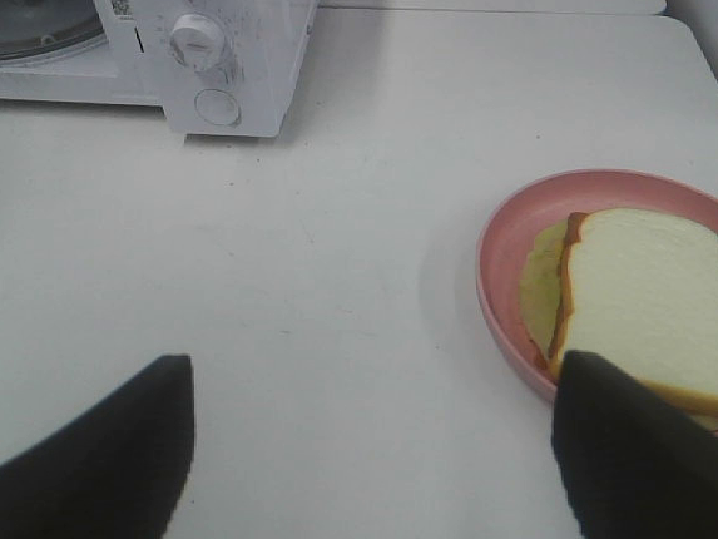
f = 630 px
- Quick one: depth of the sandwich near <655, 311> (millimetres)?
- 364mm
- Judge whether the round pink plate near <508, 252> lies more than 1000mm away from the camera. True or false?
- false
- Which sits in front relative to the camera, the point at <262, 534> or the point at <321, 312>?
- the point at <262, 534>
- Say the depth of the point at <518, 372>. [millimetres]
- 388mm
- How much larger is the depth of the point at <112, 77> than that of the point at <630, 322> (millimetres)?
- 148mm
